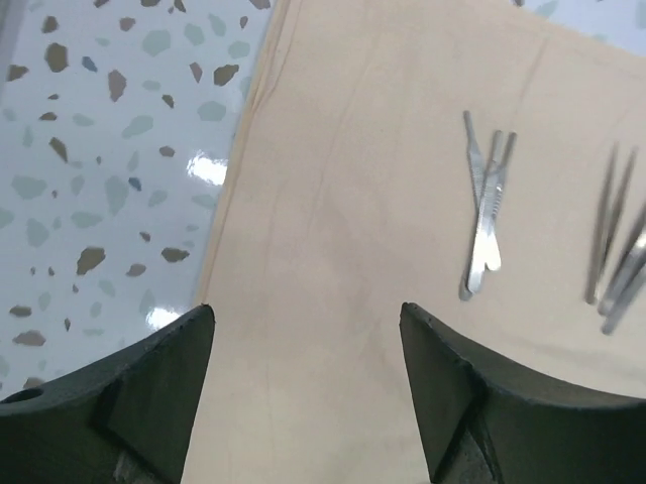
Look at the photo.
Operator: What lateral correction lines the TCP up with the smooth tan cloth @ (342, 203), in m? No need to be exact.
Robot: right 0.02 m
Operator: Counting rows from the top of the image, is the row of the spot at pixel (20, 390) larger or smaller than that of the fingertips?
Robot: larger
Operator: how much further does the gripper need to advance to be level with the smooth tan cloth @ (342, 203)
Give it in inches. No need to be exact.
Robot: 5 in
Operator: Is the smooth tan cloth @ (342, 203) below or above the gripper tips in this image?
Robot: above
